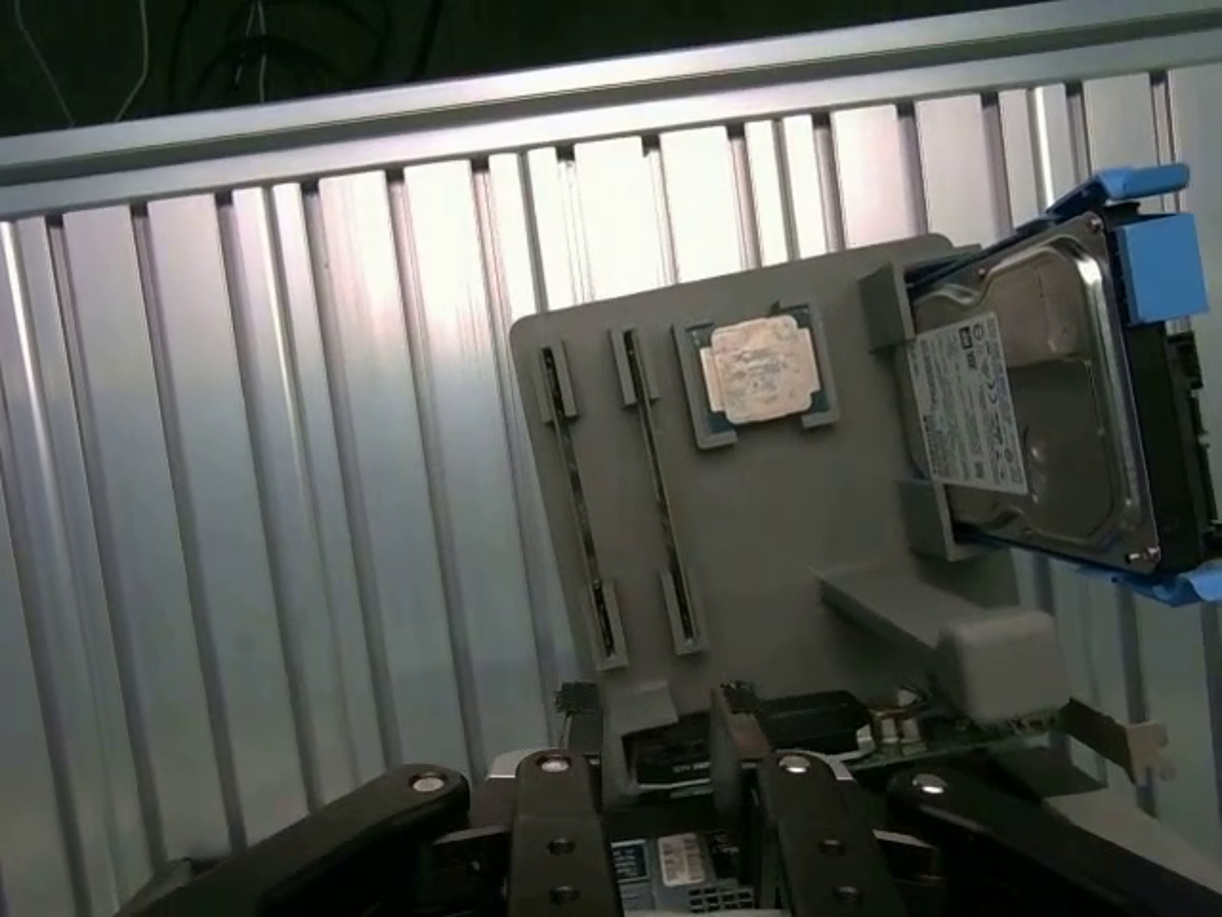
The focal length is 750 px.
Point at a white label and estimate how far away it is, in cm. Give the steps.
Pixel: (957, 363)
Opposite edges: (949, 325), (981, 488)
Size in pixels = √((981 − 949)² + (488 − 325)²) = 166 px
Real size ≈ 6.2 cm
Depth = focal length × real size / size in pixels = 750 × 6.2 / 166 = 28.0 cm
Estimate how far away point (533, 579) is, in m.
0.352
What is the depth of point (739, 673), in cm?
34.2
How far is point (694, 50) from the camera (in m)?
0.342
